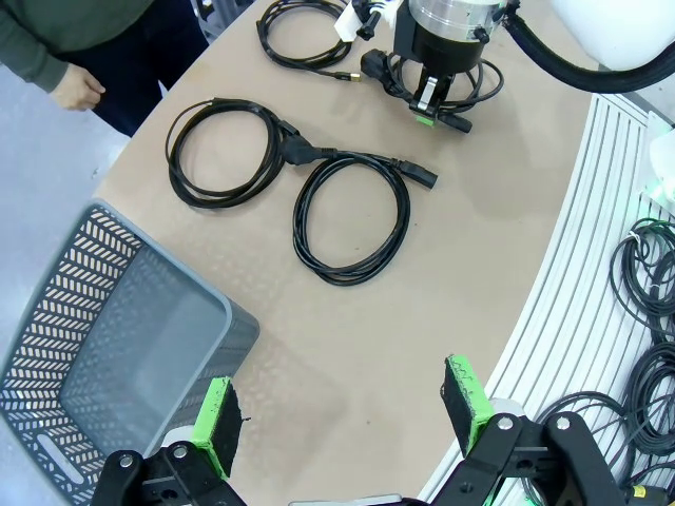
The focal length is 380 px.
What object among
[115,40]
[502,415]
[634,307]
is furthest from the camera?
[115,40]

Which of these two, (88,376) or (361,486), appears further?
(88,376)

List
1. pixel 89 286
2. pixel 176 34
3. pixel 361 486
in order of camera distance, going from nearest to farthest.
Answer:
1. pixel 361 486
2. pixel 89 286
3. pixel 176 34

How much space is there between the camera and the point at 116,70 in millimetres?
681

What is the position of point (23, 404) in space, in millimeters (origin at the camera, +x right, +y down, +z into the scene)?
(-407, 190, 346)

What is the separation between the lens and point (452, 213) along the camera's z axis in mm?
446

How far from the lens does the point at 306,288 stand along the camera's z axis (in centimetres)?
43.8

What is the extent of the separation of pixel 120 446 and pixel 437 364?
414 millimetres

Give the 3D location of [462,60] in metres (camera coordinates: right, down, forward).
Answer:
(0.123, -0.193, 0.324)

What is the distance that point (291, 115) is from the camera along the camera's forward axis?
1.631 feet

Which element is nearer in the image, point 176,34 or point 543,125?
point 543,125

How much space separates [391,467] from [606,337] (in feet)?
1.435

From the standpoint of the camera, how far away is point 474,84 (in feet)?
1.586

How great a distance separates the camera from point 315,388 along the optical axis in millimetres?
410

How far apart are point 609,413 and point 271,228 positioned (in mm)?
622

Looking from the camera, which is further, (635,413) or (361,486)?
(635,413)

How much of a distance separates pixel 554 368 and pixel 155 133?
0.724 metres

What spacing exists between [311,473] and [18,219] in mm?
2051

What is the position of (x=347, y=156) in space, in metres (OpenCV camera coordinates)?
(0.013, -0.125, 0.461)

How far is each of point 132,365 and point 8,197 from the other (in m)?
1.995

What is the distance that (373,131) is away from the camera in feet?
1.580

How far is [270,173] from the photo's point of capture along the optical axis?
469mm

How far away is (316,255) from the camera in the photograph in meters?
0.447
